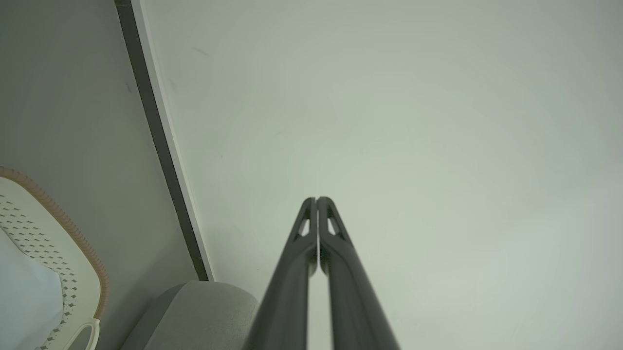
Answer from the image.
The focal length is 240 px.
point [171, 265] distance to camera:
79.7 cm.
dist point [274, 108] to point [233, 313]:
56.3 cm.
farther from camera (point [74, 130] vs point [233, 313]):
Point [233, 313].
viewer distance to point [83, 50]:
46.7 cm.
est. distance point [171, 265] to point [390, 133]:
82.1 cm.
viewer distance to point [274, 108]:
64.0 cm.
